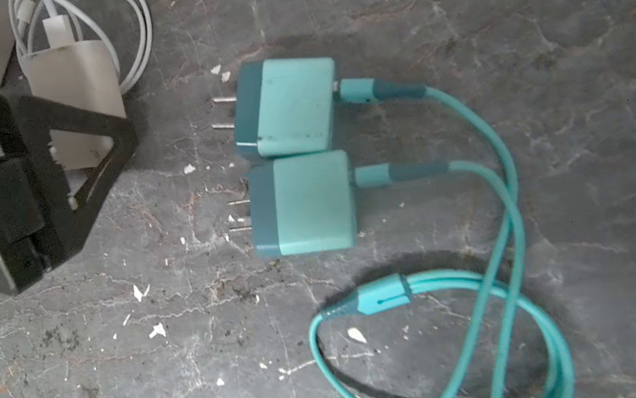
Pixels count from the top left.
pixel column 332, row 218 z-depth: 0.171 meters
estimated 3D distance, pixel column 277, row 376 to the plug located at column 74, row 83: 0.179 meters
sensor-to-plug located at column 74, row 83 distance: 0.185 meters
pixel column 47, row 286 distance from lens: 0.217 meters
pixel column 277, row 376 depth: 0.192 meters
